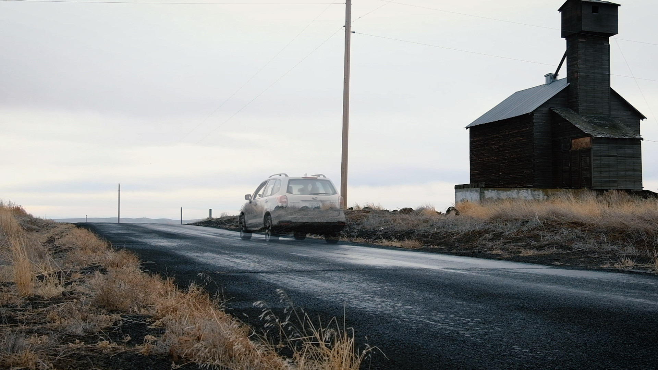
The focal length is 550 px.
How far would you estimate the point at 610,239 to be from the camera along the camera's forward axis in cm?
1346

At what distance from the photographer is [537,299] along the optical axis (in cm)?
621

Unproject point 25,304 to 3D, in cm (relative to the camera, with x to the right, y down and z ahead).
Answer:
(-312, 123, 563)

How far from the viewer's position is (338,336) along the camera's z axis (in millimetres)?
4422

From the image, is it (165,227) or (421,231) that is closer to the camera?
(421,231)

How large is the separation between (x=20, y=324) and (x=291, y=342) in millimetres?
2147

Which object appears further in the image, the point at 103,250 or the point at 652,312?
the point at 103,250

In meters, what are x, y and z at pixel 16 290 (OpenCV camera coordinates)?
(-3.64, 1.23, 6.38)

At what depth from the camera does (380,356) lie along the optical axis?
152 inches

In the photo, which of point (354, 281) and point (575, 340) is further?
point (354, 281)

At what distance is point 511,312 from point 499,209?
14752mm

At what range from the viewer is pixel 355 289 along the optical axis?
271 inches

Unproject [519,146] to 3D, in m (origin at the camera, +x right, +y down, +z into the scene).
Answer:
(12.90, -2.58, 37.03)

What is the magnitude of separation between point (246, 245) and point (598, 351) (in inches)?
433

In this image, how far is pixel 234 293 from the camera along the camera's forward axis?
6566mm

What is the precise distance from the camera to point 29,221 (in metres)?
26.2

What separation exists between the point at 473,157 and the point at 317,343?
39.7 metres

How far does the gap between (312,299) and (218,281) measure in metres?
1.98

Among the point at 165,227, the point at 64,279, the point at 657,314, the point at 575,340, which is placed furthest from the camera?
the point at 165,227

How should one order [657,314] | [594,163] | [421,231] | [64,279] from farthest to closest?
[594,163]
[421,231]
[64,279]
[657,314]

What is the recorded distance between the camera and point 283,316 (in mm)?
5188

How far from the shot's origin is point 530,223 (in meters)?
16.4

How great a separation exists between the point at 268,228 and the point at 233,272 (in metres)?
8.96
